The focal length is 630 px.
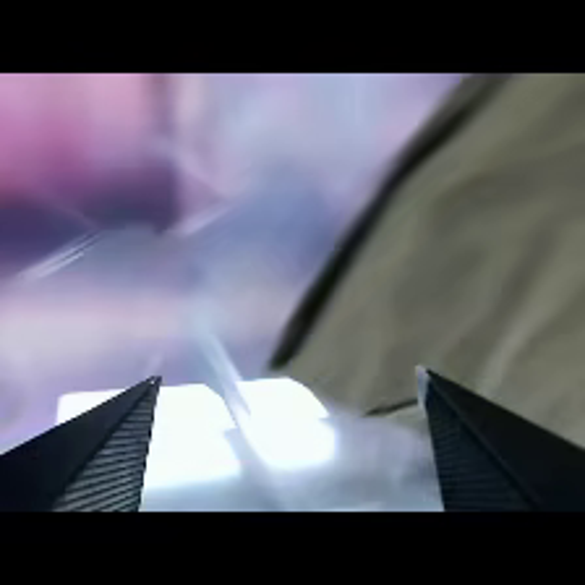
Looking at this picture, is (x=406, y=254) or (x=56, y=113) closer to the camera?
(x=56, y=113)

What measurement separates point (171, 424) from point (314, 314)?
0.07 m

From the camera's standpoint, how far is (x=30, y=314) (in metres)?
0.20

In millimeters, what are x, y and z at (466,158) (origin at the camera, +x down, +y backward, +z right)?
(-55, -236, 73)

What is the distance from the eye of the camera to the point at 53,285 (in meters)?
0.20

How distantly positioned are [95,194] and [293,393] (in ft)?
0.37

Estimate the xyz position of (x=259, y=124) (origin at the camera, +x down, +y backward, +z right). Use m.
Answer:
(-0.057, -0.202, -0.004)

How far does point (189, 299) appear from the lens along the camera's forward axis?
0.22m

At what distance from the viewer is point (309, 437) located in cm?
26.6

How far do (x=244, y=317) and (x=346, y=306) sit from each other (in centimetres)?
4.2

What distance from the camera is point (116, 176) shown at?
0.19 meters

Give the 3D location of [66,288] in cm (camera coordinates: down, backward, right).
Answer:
(-0.4, -20.0, -6.6)

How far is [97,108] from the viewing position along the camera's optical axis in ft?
0.59

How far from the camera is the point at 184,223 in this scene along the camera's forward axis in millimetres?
206

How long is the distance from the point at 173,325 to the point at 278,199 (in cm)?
5.7

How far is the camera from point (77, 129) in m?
0.18

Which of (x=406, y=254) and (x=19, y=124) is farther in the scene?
(x=406, y=254)

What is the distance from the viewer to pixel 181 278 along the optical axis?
21.3 cm

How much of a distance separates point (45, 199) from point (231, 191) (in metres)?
0.06
